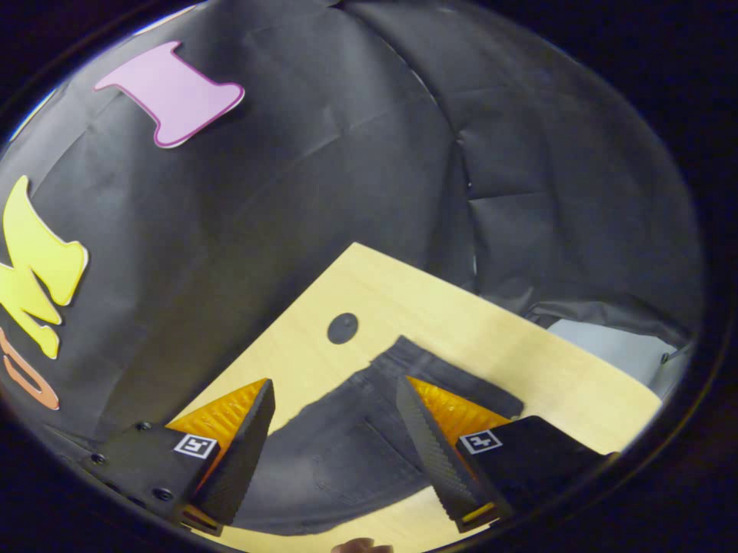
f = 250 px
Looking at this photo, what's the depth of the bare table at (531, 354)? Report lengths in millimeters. 191 millimeters
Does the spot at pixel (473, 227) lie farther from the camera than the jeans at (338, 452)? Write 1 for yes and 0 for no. 1
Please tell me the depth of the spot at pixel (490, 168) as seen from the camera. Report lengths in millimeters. 572 millimeters
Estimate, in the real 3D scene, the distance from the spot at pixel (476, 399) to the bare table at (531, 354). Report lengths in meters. 0.073 meters
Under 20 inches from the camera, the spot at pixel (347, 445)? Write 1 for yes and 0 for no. 1
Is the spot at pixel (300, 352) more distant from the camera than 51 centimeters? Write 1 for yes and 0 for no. 0
